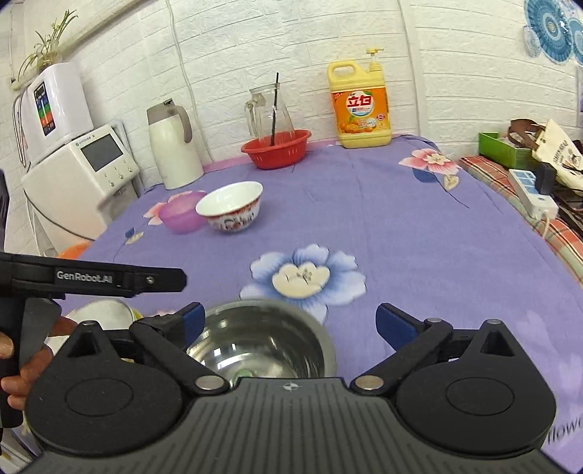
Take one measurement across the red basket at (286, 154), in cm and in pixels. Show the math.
Real span ≈ 14.1 cm
Edge pixels: (250, 157), (306, 144)
Span in the image = √((306 − 250)² + (157 − 144)²) = 57 px
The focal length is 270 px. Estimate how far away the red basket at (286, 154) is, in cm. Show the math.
Depth = focal length × real span ÷ span in the image = 270 × 14.1 ÷ 57 = 66.8 cm
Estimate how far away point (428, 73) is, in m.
0.618
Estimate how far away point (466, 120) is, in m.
0.677
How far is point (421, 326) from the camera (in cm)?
8.6
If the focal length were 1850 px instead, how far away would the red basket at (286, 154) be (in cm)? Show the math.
Depth = focal length × real span ÷ span in the image = 1850 × 14.1 ÷ 57 = 457.6 cm
